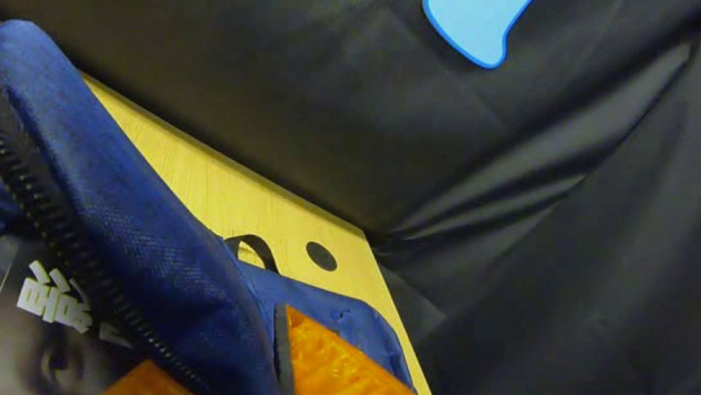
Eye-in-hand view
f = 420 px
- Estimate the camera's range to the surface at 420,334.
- It's about 83.7 centimetres away.
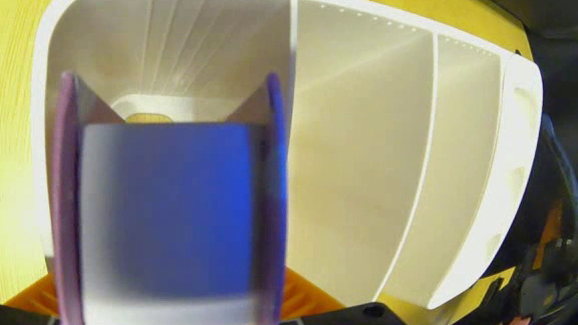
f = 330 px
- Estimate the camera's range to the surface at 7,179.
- It's about 18.6 centimetres away.
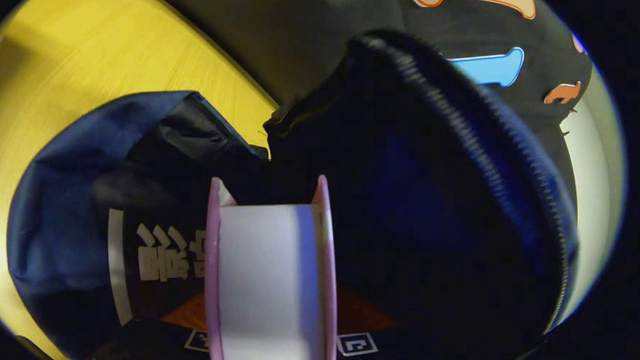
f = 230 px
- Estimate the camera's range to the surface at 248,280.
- It's about 5.8 centimetres away.
